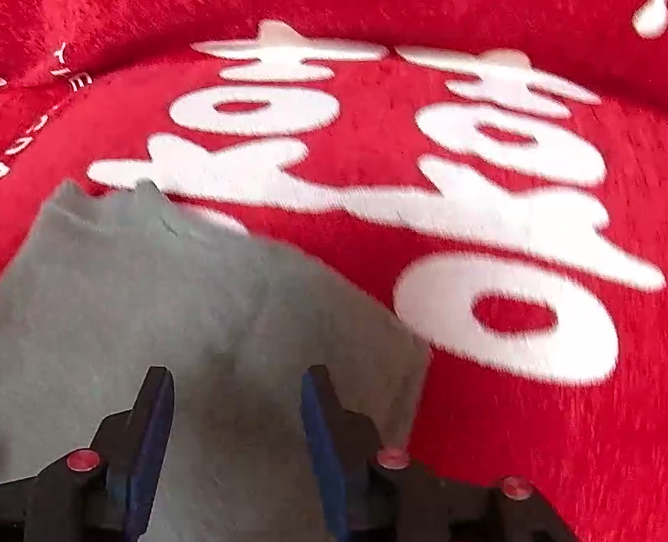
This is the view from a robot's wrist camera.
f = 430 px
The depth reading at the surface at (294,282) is 16.7 cm.
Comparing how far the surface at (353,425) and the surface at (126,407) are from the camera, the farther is the surface at (126,407).
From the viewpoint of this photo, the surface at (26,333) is 16.3 cm away.
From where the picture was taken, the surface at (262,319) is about 16.0 cm away.
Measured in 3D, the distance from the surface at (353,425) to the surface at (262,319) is 7.3 cm.
